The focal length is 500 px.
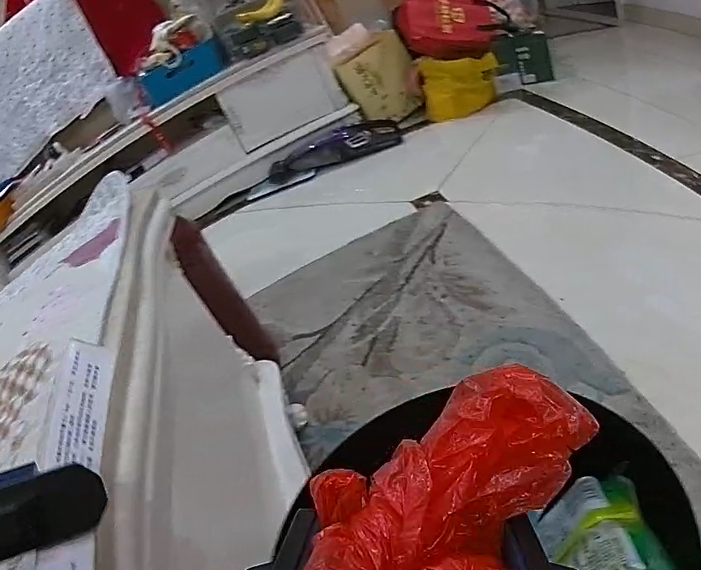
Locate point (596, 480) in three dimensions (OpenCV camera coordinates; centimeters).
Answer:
(13.0, 9.9, 22.7)

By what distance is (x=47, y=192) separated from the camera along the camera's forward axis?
1654mm

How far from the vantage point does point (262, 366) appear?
76.8 cm

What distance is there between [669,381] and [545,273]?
0.350 metres

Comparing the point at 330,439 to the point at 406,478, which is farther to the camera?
the point at 330,439

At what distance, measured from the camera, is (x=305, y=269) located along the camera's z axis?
1270 millimetres

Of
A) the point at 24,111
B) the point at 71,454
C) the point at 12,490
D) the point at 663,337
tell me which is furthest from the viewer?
the point at 24,111

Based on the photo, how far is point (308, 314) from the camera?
111.3cm

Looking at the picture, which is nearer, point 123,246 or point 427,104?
point 123,246

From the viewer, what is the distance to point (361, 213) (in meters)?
1.396

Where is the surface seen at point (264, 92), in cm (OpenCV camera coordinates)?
(-31.2, -70.0, 168.8)

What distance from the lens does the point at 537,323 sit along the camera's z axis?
84.1cm

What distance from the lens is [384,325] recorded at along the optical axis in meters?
0.986

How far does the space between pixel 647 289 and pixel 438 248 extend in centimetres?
47.4

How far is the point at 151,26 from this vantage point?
1.721 metres

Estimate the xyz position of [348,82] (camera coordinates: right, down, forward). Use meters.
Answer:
(-0.021, -0.753, 1.744)

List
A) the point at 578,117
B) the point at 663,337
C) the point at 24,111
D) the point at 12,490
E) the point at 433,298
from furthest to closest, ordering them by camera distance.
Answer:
the point at 24,111 > the point at 578,117 > the point at 433,298 > the point at 663,337 > the point at 12,490

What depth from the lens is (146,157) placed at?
70.91 inches

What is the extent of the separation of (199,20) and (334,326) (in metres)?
1.278

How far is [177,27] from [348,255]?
1.079 metres

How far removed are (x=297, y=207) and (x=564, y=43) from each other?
71.87 inches

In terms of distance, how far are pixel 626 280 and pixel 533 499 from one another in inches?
34.95

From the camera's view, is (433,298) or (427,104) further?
(427,104)
